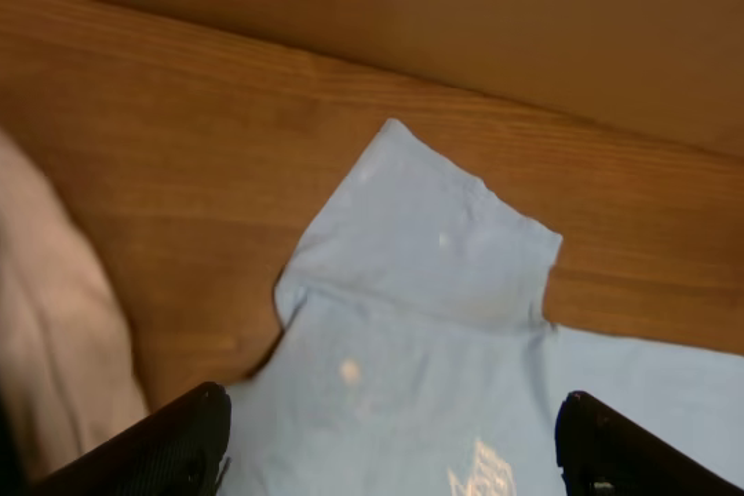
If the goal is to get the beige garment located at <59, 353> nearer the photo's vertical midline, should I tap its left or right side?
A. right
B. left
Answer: B
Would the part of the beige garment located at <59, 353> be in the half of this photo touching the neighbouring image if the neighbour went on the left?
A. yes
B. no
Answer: A
